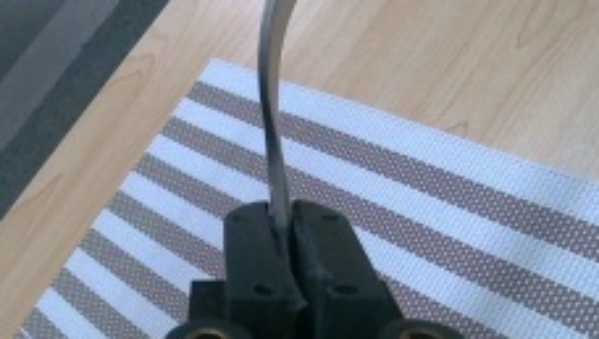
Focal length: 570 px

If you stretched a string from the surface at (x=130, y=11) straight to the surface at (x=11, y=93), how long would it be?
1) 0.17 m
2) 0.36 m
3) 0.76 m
2) 0.36 m

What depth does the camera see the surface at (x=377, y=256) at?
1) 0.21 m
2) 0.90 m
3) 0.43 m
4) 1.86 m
1) 0.21 m

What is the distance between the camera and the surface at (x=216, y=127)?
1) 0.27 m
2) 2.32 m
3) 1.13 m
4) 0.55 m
1) 0.27 m

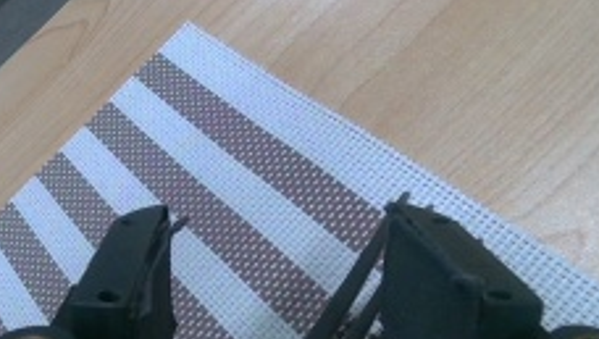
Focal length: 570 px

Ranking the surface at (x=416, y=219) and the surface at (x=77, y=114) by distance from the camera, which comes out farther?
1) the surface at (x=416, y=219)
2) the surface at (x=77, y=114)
2) the surface at (x=77, y=114)

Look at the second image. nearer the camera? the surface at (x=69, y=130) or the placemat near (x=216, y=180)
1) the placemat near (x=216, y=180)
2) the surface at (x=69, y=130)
1) the placemat near (x=216, y=180)

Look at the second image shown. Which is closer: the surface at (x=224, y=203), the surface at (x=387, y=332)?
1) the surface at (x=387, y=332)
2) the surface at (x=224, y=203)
1) the surface at (x=387, y=332)

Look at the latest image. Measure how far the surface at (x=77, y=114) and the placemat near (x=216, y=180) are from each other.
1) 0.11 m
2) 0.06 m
2) 0.06 m

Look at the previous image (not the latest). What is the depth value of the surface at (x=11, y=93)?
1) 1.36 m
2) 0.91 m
1) 1.36 m

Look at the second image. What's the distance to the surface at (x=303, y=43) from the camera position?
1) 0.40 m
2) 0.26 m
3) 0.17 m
3) 0.17 m

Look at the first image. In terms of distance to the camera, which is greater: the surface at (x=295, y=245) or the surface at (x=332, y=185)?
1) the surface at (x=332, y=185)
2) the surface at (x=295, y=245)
1) the surface at (x=332, y=185)

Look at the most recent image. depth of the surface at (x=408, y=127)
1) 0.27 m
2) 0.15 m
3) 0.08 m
2) 0.15 m

